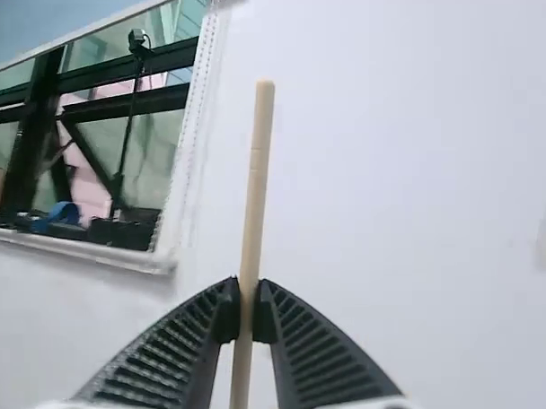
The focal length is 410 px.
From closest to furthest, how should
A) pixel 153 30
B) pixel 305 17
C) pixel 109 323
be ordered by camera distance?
1. pixel 305 17
2. pixel 109 323
3. pixel 153 30

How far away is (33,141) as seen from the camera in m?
1.51

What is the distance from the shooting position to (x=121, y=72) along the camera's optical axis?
1.28 m

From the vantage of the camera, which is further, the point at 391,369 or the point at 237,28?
the point at 237,28

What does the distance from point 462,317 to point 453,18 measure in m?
0.35

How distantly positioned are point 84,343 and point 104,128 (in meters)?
0.79

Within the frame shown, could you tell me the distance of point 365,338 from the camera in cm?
48.3

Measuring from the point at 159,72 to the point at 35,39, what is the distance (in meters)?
1.02

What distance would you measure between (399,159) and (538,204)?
149 mm

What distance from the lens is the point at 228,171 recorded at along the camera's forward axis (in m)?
0.63

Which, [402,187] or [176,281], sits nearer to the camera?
[402,187]

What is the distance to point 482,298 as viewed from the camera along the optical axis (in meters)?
0.43

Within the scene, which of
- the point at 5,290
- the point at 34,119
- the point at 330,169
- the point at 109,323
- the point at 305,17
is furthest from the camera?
the point at 34,119

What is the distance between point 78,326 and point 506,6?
842 mm

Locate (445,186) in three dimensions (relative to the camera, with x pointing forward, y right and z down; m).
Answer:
(0.463, 0.193, -0.021)

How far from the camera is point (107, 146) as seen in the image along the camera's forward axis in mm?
1300

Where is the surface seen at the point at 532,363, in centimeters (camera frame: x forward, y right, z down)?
(39.9, 25.0, 15.3)

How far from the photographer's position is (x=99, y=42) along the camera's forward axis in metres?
1.33

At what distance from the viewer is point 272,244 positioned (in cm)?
57.2

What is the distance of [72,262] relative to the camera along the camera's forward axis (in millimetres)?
828

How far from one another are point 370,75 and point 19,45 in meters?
1.91

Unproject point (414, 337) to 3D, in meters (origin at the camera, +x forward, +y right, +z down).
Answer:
(0.456, 0.155, 0.147)

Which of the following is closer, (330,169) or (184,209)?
(330,169)
